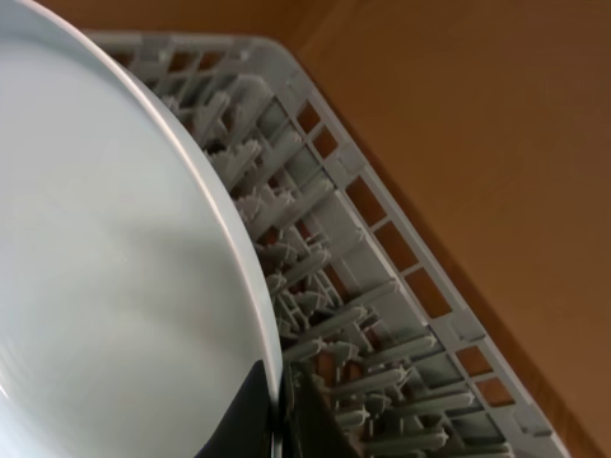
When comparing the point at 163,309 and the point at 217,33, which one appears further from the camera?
the point at 217,33

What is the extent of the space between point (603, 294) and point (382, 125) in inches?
13.75

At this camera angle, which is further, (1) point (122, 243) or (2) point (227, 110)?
(2) point (227, 110)

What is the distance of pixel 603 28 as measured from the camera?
0.436m

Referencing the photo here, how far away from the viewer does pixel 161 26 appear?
384mm

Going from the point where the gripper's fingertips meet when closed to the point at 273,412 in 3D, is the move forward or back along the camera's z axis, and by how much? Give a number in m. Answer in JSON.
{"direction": "back", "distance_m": 0.018}

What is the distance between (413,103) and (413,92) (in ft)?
0.048

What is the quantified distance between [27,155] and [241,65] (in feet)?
1.079

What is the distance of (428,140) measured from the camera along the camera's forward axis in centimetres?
56.8

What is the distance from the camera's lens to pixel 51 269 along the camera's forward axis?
0.137 metres

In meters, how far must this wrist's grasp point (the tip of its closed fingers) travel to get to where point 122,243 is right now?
0.063

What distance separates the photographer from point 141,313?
0.126 m

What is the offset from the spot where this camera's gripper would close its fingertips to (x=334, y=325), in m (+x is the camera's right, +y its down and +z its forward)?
(0.033, 0.056, 0.298)

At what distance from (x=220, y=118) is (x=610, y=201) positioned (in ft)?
1.466

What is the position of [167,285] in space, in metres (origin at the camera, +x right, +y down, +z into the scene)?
(-0.040, 0.016, 0.117)

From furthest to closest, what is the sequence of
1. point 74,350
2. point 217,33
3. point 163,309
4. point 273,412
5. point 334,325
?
point 217,33 → point 334,325 → point 74,350 → point 163,309 → point 273,412

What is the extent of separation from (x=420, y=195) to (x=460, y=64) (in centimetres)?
17.8

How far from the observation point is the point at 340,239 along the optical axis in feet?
1.445

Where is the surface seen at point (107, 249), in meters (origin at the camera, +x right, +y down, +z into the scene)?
(-0.062, 0.007, 0.125)

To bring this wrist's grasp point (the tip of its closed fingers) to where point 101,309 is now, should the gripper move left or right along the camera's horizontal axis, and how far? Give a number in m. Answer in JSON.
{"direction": "left", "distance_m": 0.062}

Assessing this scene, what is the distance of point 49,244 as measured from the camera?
13.5cm

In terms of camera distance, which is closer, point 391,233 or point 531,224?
point 391,233

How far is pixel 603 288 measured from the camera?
527 millimetres

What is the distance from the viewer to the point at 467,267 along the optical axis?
1.991 feet

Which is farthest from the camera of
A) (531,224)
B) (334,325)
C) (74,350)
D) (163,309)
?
(531,224)

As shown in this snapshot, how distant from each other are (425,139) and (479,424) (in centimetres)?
35.0

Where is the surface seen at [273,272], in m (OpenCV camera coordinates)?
(-0.032, 0.043, 0.401)
